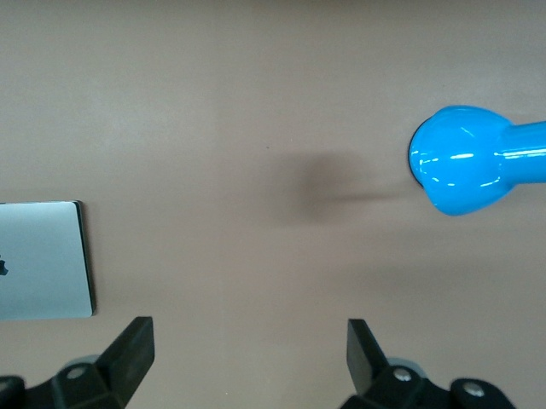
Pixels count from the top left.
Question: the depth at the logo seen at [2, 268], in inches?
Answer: 22.7 in.

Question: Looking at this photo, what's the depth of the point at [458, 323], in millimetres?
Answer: 605 mm.

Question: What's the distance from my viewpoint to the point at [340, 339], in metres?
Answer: 0.608 m.

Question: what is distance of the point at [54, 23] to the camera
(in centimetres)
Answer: 52.9 cm.

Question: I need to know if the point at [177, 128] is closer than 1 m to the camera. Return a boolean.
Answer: True

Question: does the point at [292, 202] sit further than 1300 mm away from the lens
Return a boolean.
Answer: False

